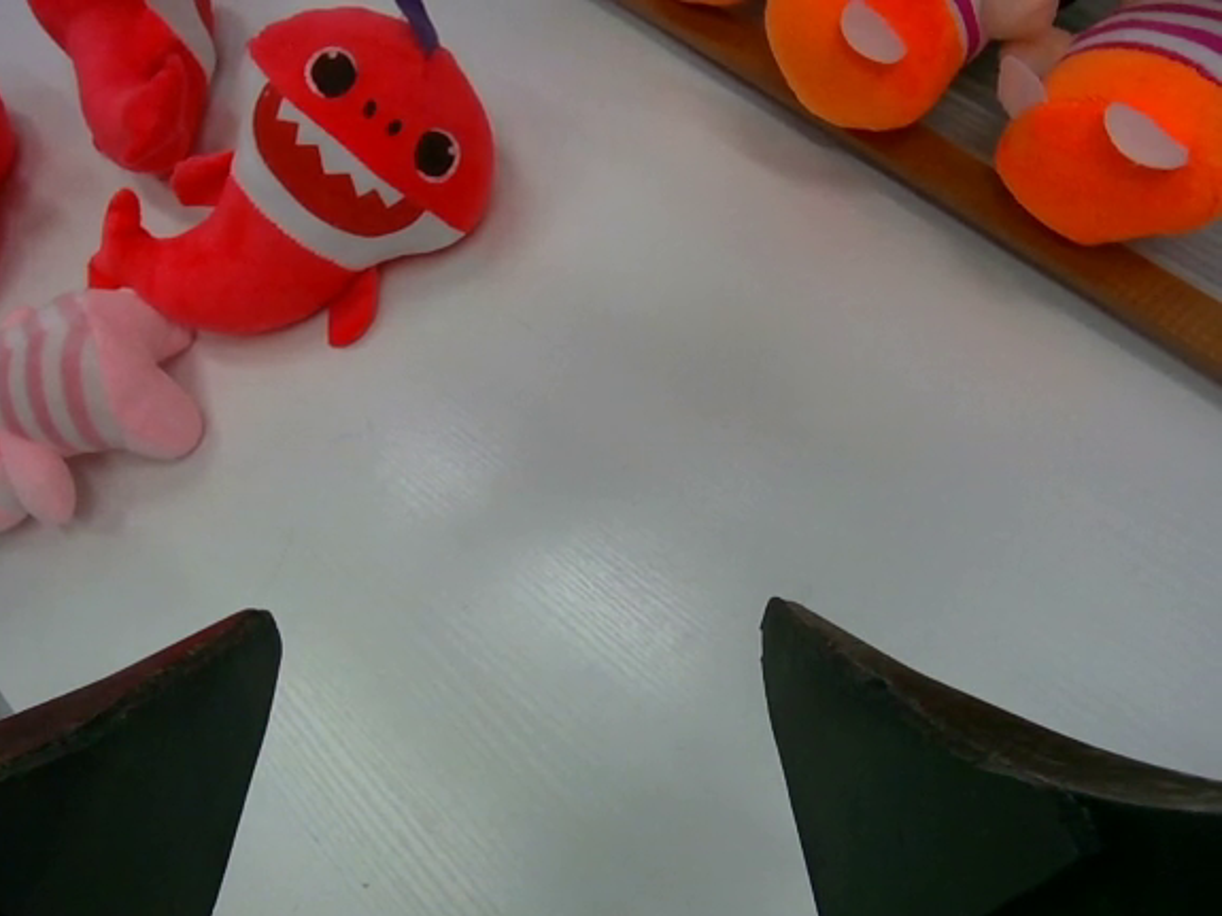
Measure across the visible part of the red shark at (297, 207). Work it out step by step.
Physical span: about 18.4 cm
Endpoints: (195, 325), (439, 47)
Apparent span = sqrt((439 - 195)^2 + (325 - 47)^2) = 370 px
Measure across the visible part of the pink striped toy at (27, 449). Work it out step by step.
Physical span: about 9.9 cm
Endpoints: (8, 320), (38, 520)
Apparent span = sqrt((38 - 8)^2 + (520 - 320)^2) = 202 px
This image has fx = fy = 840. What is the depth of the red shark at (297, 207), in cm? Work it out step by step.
Distance = focal length * physical span / apparent span = 840 * 18.4 / 370 = 41.8 cm
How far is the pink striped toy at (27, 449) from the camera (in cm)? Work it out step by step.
Distance = focal length * physical span / apparent span = 840 * 9.9 / 202 = 41.2 cm
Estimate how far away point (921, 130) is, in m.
0.371
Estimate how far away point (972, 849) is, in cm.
7.6
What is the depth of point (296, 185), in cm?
39.1
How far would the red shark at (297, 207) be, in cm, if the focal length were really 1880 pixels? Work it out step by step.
Distance = focal length * physical span / apparent span = 1880 * 18.4 / 370 = 93.5 cm
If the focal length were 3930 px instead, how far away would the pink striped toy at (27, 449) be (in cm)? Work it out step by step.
Distance = focal length * physical span / apparent span = 3930 * 9.9 / 202 = 192.6 cm
